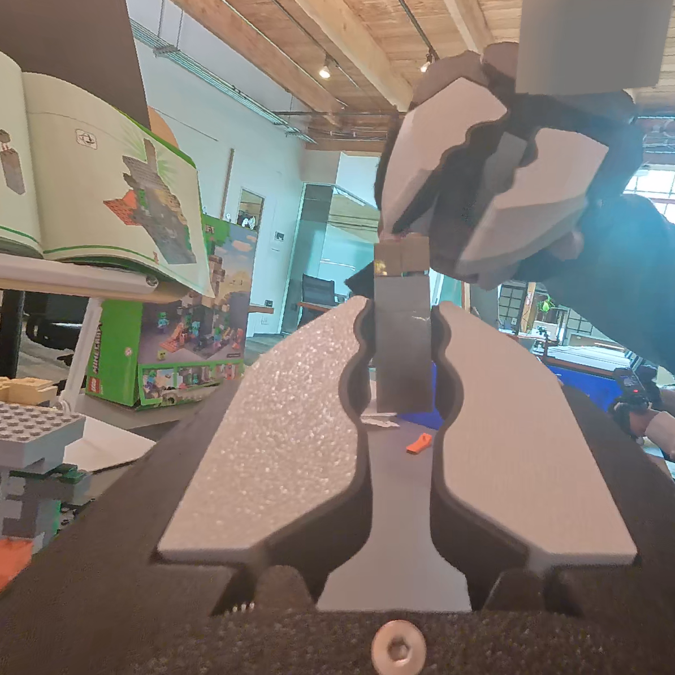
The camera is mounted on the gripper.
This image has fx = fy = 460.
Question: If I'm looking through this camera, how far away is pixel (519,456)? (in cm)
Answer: 7.4 cm

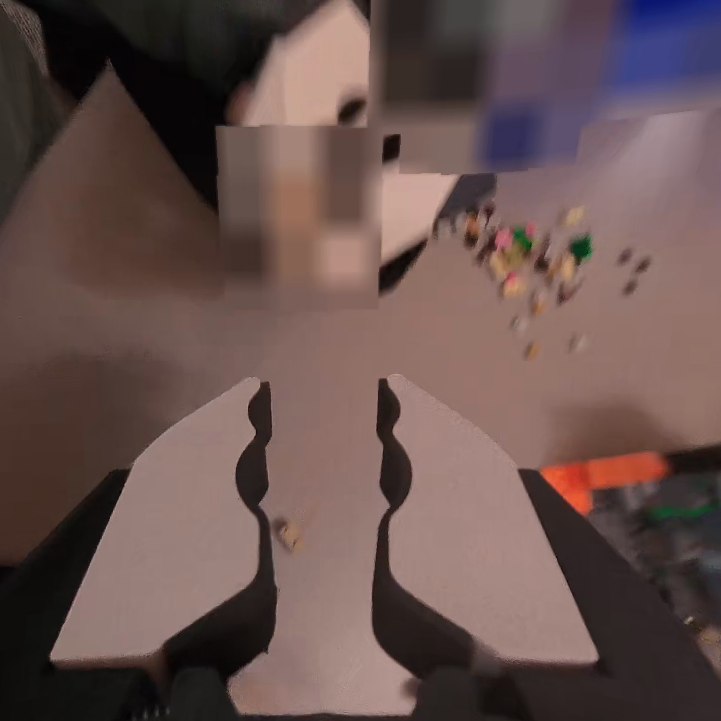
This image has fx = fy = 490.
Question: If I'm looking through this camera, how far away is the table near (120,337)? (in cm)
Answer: 25.1 cm

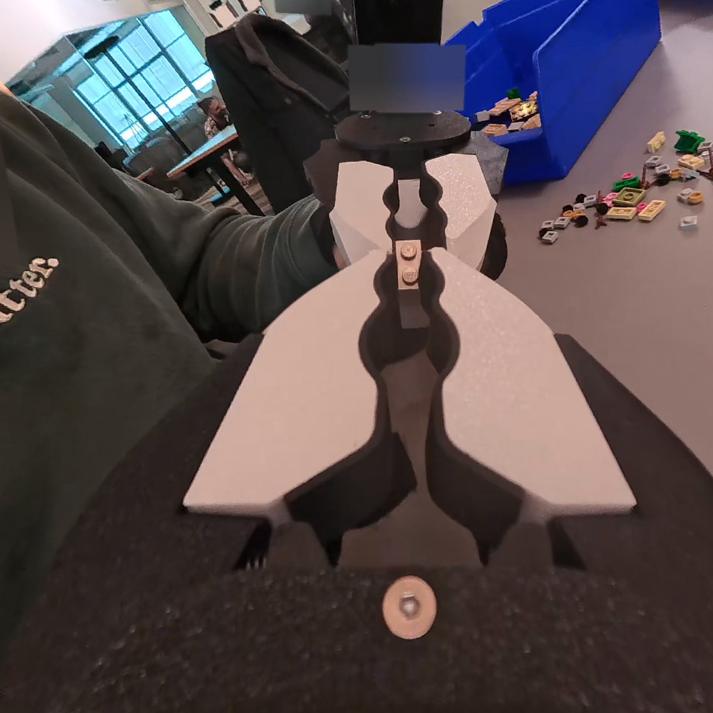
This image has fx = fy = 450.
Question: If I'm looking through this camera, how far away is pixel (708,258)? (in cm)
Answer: 20.9 cm

